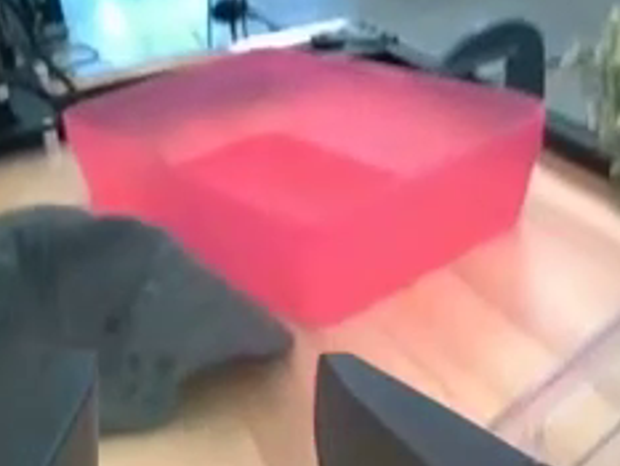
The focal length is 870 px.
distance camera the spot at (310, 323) Seen from the camera, the spot at (310, 323) lies at a depth of 44.2 centimeters.
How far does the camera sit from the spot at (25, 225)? Seen from the camera, the spot at (25, 225) lies at a depth of 42.1 centimeters.
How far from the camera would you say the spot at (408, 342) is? Relative to the camera, the spot at (408, 342) sits at a depth of 42.8 centimeters.
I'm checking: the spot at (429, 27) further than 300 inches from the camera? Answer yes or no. No
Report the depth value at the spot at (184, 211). The spot at (184, 211) has a depth from the camera of 47.8 centimeters.
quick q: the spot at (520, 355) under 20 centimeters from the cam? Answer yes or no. No
